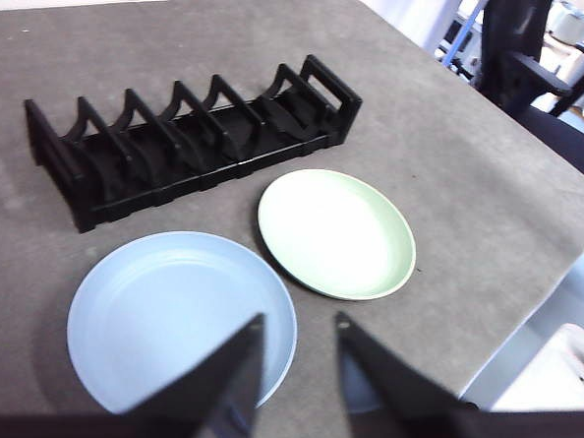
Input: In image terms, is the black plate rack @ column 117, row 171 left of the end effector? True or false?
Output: True.
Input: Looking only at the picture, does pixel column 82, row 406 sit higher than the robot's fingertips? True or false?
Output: False.
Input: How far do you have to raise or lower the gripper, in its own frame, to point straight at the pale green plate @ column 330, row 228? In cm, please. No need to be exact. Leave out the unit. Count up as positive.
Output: -12
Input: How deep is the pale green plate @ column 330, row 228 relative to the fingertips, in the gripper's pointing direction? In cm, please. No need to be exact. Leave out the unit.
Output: 42
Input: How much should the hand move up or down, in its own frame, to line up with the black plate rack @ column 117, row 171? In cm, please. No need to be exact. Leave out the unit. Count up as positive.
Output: -3
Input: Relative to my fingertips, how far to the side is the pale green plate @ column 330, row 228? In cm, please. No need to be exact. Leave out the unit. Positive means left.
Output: -4
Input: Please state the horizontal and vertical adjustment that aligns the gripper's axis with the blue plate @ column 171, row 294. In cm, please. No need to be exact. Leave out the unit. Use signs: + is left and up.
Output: (13, -13)
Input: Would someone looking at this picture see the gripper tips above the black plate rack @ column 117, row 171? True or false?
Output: False.
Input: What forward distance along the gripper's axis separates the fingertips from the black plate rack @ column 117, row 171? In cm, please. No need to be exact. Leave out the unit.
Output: 38
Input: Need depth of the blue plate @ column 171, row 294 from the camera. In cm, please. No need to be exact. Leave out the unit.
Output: 44
